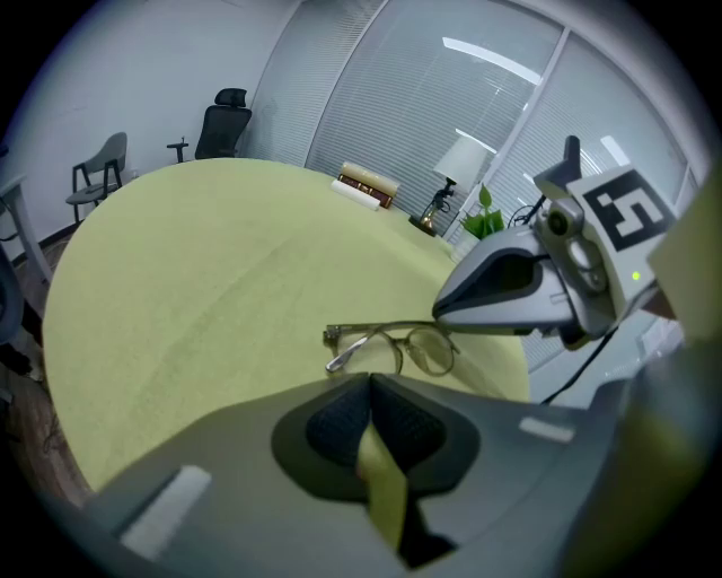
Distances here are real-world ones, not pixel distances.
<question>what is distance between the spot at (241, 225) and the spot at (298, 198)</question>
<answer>0.182 meters</answer>
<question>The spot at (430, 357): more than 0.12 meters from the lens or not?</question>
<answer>yes</answer>
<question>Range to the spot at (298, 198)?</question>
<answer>0.329 meters</answer>
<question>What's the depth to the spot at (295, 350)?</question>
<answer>0.113 meters</answer>
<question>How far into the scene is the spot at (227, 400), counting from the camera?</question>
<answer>0.072 meters</answer>
